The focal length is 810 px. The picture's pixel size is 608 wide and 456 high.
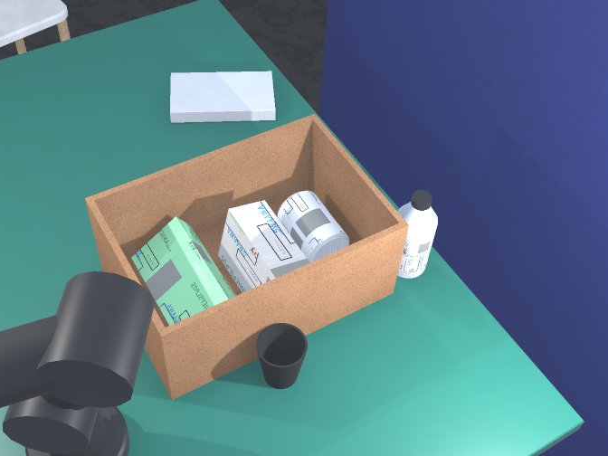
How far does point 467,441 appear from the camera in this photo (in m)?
1.121

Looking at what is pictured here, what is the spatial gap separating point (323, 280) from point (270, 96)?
51.1 cm

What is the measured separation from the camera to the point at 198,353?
3.565ft

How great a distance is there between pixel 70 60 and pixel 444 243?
36.81 inches

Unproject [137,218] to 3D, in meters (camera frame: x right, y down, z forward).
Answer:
(-0.250, -0.014, 1.220)

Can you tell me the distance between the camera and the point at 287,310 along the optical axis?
1.133 m

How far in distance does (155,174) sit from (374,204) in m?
0.324

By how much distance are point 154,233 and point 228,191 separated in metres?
0.134

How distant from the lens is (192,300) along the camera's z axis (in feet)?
3.819

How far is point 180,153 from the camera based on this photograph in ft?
4.742

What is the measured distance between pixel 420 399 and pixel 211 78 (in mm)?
738

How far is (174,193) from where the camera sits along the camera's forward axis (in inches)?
48.13

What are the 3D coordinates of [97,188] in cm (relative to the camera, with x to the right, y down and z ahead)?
(-35.3, -6.7, 138.3)

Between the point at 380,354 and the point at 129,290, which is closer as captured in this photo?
the point at 129,290

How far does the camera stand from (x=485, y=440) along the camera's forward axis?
3.686 ft

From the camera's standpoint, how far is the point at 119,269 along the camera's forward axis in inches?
43.50

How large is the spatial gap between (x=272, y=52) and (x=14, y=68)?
56.40 inches

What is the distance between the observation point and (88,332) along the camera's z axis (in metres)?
0.809

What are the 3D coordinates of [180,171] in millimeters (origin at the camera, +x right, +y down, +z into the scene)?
(-183, -84, 1196)
